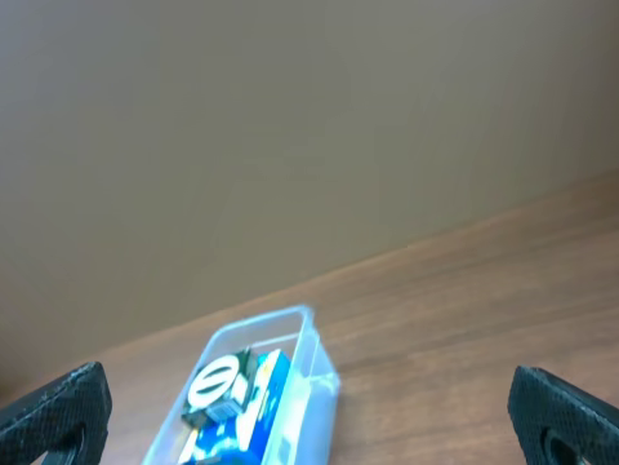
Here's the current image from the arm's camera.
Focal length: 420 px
Euclidean distance, fingertips → the container at <277, 330>? In mm, please.
approximately 384 mm
